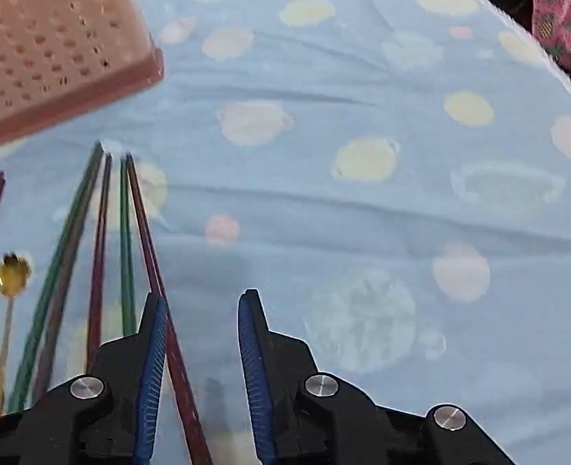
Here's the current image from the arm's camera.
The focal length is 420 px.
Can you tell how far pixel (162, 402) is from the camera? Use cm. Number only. 18.0
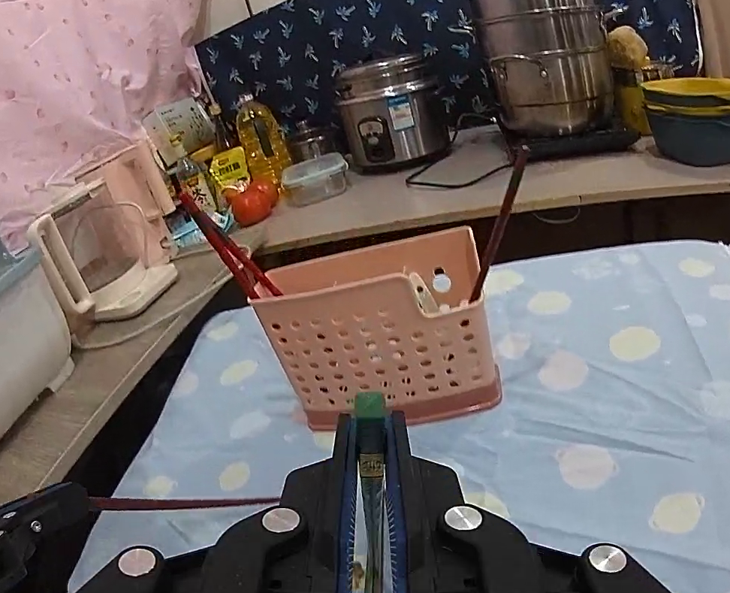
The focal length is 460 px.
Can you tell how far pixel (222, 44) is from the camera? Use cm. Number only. 124.8
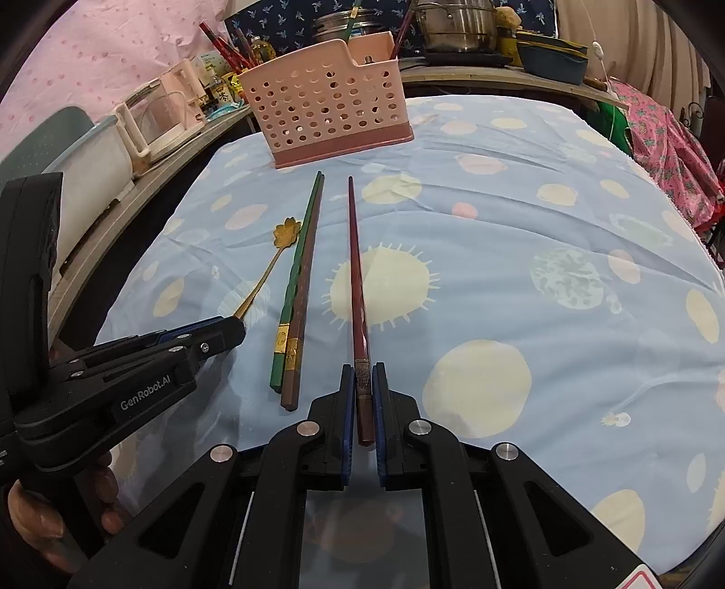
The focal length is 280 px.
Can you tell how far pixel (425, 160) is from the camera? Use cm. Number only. 25.2
